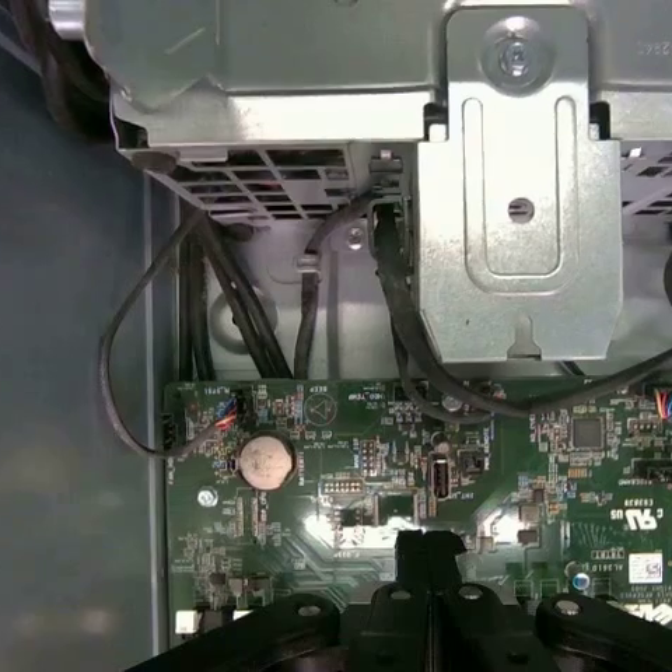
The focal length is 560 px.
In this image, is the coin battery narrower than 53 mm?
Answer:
Yes.
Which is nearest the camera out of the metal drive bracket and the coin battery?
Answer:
metal drive bracket
